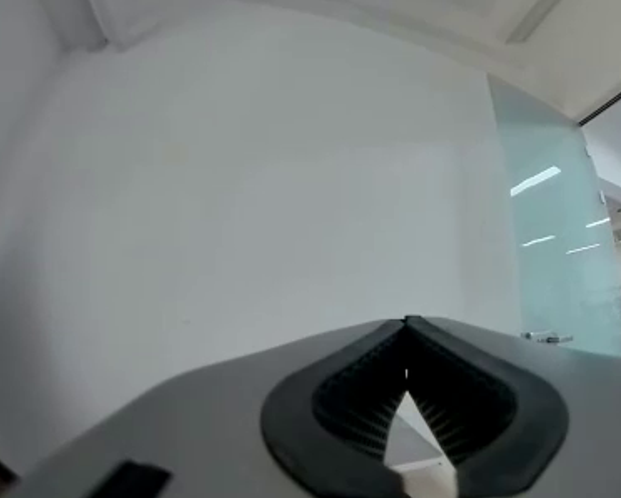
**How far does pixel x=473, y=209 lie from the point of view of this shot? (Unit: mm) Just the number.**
841

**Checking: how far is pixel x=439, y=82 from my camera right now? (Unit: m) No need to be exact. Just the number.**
0.96

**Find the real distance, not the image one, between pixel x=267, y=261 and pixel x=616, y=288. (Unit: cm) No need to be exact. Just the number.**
172

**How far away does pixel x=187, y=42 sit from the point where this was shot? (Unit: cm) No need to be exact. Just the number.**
95

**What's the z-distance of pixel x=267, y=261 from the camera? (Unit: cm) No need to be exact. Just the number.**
80

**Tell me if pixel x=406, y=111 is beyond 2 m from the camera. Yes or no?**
No

